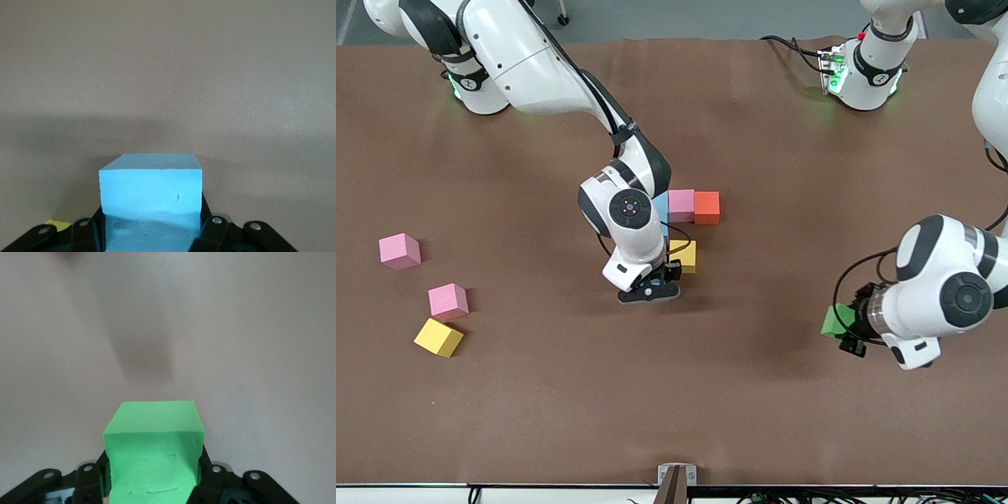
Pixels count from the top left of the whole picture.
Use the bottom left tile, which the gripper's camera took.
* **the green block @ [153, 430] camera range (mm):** 124
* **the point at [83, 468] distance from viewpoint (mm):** 114
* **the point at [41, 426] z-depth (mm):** 312
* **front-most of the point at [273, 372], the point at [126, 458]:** point at [126, 458]
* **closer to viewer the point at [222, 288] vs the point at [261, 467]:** point at [222, 288]
